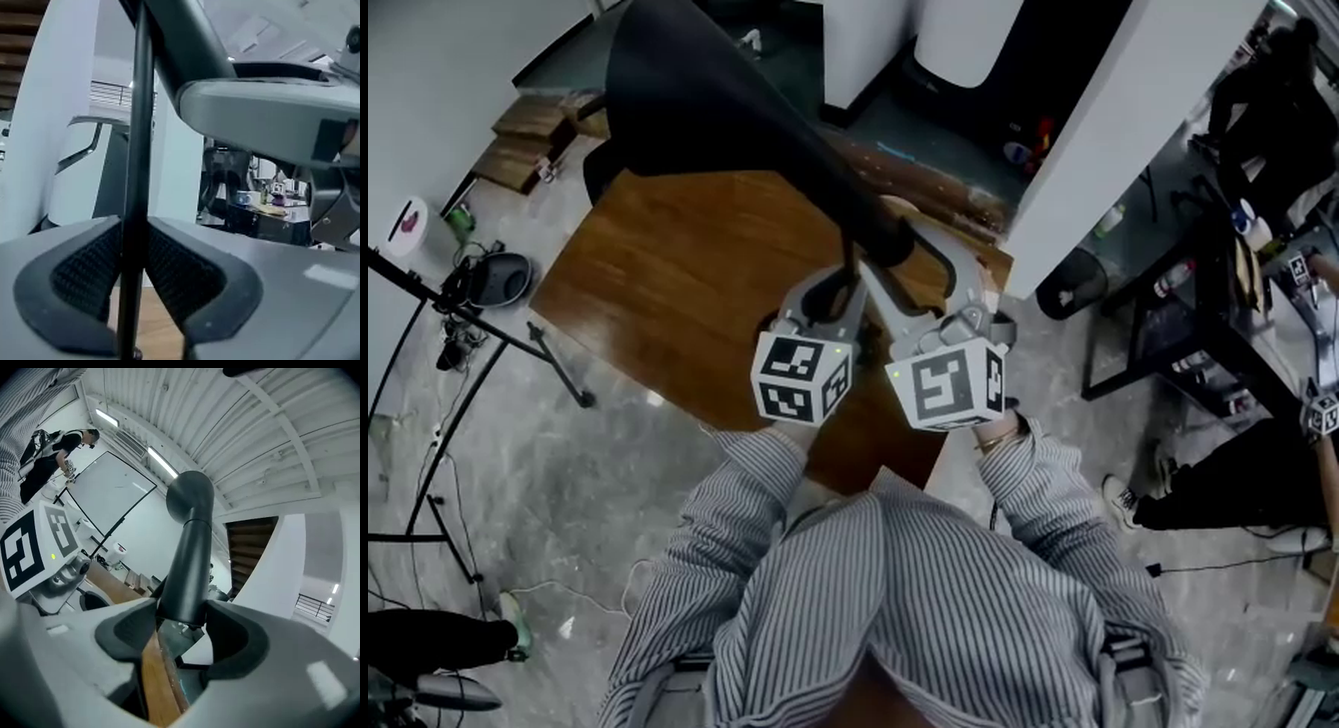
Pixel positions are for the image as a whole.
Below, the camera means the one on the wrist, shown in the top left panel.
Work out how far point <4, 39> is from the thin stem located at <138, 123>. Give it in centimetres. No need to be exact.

278 centimetres

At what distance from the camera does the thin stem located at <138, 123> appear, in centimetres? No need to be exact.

10 centimetres

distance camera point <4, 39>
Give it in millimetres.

1162 millimetres

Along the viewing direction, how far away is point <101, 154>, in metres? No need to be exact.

1.20 metres

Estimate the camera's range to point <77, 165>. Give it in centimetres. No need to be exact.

118 centimetres

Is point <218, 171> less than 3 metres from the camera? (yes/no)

yes

